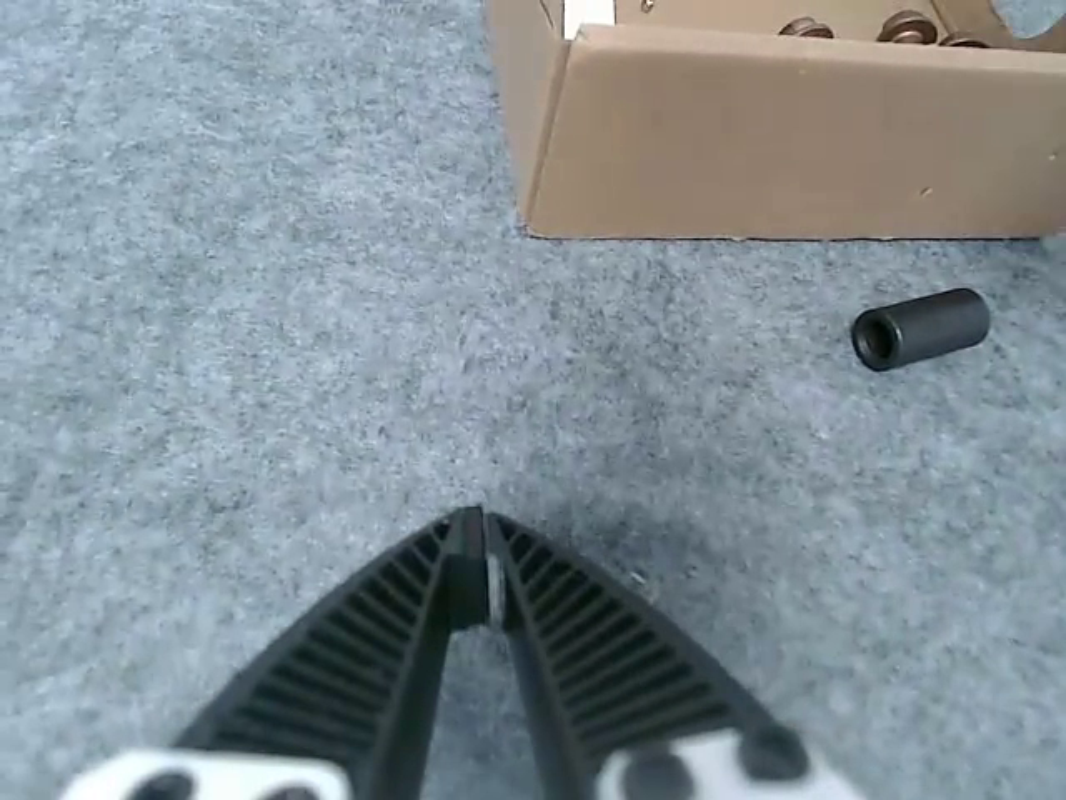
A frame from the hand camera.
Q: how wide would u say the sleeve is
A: ~18 millimeters
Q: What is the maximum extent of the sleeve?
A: ~41 millimeters
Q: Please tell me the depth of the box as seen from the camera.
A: ~207 millimeters
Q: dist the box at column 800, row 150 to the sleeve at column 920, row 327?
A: ~61 millimeters
